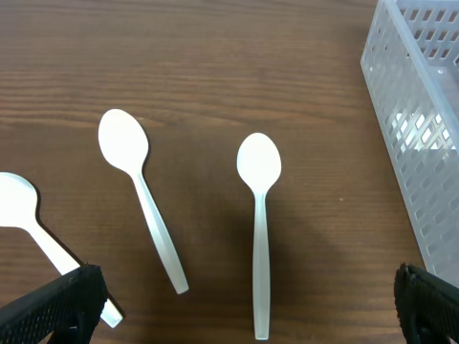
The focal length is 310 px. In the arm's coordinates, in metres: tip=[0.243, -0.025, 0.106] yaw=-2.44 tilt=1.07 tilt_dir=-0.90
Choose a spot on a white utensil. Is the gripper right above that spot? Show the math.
White utensil: at (123, 141)
Where the gripper would land: (234, 337)
Gap right in the image ≈ -0.098 m
Gap up in the image ≈ 0.147 m
Image right, in the arm's axes = (cos(yaw), sin(yaw)) = (cos(-2.44), sin(-2.44)) = (-0.764, -0.645)
Image up, in the arm's axes = (-sin(yaw), cos(yaw)) = (0.645, -0.764)
Move = gap right × image right + gap up × image up = -0.098 × (-0.764, -0.645) + 0.147 × (0.645, -0.764) = (0.170, -0.049) m
Goal = tip + move = (0.243, -0.025) + (0.170, -0.049) = (0.413, -0.074) m
Length of the move = √(0.170² + (-0.049)²) = 0.177 m
Lined up (within 0.02 m)? 0.177 ≥ 0.02, so no
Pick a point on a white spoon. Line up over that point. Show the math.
White spoon: at (7, 196)
Where the gripper would land: (234, 337)
Gap right in the image ≈ -0.177 m
Gap up in the image ≈ 0.093 m
Image right, in the arm's axes = (cos(yaw), sin(yaw)) = (cos(-2.44), sin(-2.44)) = (-0.764, -0.645)
Image up, in the arm's axes = (-sin(yaw), cos(yaw)) = (0.645, -0.764)
Move = gap right × image right + gap up × image up = -0.177 × (-0.764, -0.645) + 0.093 × (0.645, -0.764) = (0.195, 0.043) m
Goal = tip + move = (0.243, -0.025) + (0.195, 0.043) = (0.438, 0.018) m
Length of the move = √(0.195² + 0.043²) = 0.200 m
Lined up before moving (within 0.02 m)? 0.200 ≥ 0.02, so no
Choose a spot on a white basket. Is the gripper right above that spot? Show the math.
White basket: at (455, 62)
Where the gripper would land: (234, 337)
Gap right in the image ≈ 0.239 m
Gap up in the image ≈ 0.272 m
Image right, in the arm's axes = (cos(yaw), sin(yaw)) = (cos(-2.44), sin(-2.44)) = (-0.764, -0.645)
Image up, in the arm's axes = (-sin(yaw), cos(yaw)) = (0.645, -0.764)
Move = gap right × image right + gap up × image up = 0.239 × (-0.764, -0.645) + 0.272 × (0.645, -0.764) = (-0.007, -0.362) m
Goal = tip + move = (0.243, -0.025) + (-0.007, -0.362) = (0.236, -0.387) m
Length of the move = √((-0.007)² + (-0.362)²) = 0.362 m
Lined up (within 0.02 m)? 0.362 ≥ 0.02, so no
